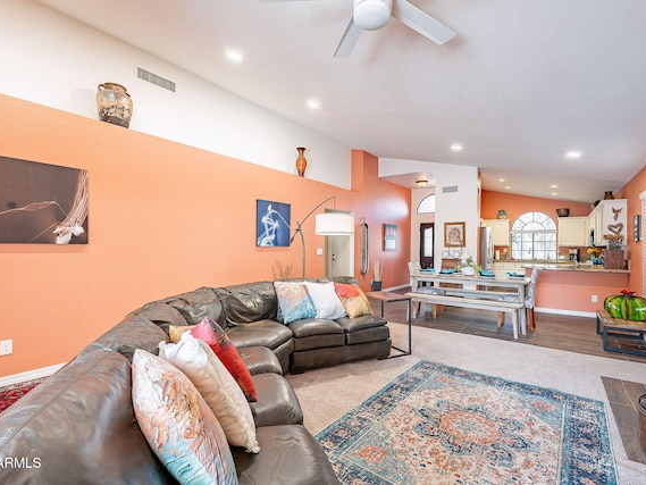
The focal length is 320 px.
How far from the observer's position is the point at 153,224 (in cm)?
389

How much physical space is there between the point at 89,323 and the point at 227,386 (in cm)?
288

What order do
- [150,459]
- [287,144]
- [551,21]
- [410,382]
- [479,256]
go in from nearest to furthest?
[150,459] → [551,21] → [410,382] → [287,144] → [479,256]

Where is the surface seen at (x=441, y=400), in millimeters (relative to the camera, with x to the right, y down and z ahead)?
(993, 1328, 2738)

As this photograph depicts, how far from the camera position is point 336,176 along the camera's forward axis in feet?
23.6

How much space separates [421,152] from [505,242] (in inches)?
174

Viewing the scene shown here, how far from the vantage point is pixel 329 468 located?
1286 mm

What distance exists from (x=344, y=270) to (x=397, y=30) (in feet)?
18.0

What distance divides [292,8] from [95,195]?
2655 millimetres

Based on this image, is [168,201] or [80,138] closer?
[80,138]

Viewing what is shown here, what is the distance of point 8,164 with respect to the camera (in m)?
2.84

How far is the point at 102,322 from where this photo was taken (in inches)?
136

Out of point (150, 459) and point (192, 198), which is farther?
point (192, 198)

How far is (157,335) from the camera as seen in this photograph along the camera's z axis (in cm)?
167

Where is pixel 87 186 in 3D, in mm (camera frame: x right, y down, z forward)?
(-2402, -569, 3315)

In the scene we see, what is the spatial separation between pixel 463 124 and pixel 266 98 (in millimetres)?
2863

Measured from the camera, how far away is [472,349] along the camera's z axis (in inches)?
161

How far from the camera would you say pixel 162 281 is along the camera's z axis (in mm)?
3996

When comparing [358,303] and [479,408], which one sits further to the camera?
[358,303]

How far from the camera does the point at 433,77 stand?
3.25m

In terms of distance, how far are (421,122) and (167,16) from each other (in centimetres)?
332

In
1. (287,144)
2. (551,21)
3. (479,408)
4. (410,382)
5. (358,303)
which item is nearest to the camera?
(551,21)

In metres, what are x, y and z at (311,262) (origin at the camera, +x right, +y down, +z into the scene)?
(-0.22, 0.40, 6.33)
